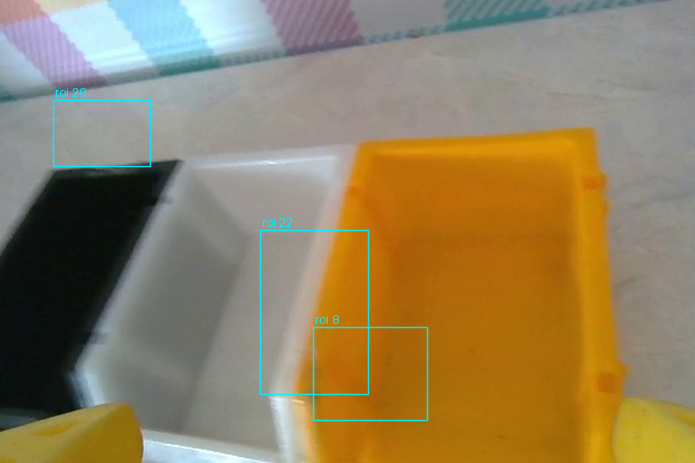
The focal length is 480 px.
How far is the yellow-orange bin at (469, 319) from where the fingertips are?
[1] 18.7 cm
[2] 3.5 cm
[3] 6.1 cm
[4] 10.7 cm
1
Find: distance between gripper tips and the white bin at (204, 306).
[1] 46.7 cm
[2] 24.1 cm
2
